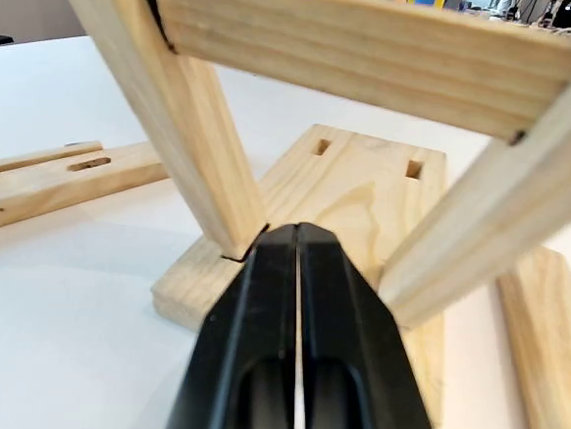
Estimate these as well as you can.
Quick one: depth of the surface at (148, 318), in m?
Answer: 0.133 m, roughly.
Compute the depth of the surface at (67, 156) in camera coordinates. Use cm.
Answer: The surface at (67, 156) sits about 20.9 cm away.
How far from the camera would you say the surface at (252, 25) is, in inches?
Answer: Somewhere near 2.8 in.
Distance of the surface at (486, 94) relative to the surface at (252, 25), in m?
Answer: Roughly 0.053 m in a straight line.
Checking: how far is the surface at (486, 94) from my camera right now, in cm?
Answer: Estimated at 6.1 cm.
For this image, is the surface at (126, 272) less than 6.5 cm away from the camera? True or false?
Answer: False
